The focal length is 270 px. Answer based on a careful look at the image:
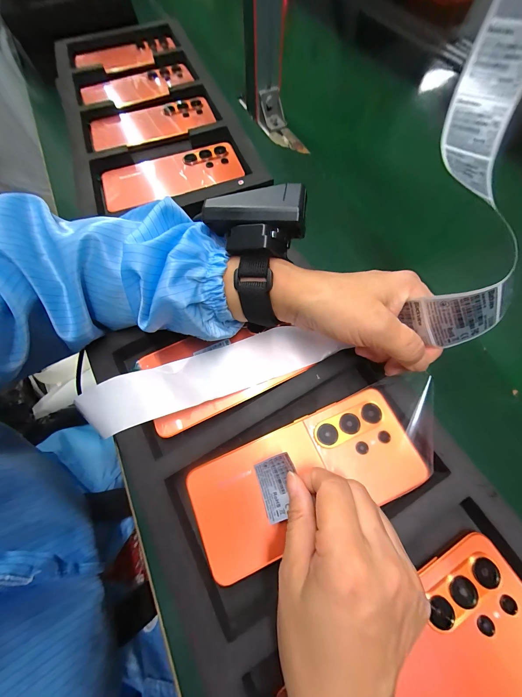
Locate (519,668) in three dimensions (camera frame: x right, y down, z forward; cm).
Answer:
(15.3, 18.9, 15.9)

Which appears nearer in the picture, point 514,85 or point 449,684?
point 449,684

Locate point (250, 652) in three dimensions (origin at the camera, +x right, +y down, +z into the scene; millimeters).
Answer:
(-6, 178, 159)

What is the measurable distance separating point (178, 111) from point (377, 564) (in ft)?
1.782

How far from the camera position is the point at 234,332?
23.6cm

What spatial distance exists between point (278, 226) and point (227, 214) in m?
0.036

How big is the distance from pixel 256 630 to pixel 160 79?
68.1cm

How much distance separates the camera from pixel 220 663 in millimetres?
157

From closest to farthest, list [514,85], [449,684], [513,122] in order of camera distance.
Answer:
[449,684], [514,85], [513,122]

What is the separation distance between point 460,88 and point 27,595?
47.2 centimetres

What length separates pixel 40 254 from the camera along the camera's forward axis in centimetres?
19.7

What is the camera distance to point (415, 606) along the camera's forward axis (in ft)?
0.430

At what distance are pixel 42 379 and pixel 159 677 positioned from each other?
0.499 metres

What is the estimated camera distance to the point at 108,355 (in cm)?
23.6

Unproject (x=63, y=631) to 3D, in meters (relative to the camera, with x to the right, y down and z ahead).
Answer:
(-0.130, 0.186, 0.178)

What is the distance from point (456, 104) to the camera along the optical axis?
20.6 cm

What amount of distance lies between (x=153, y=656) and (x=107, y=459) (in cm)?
21.1

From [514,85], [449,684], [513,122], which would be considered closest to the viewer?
[449,684]

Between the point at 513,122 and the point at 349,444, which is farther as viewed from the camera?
the point at 513,122

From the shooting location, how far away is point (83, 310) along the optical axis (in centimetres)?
20.0

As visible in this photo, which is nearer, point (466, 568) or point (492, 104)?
point (466, 568)

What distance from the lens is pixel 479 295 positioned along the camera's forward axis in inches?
5.76

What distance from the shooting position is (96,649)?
186 mm
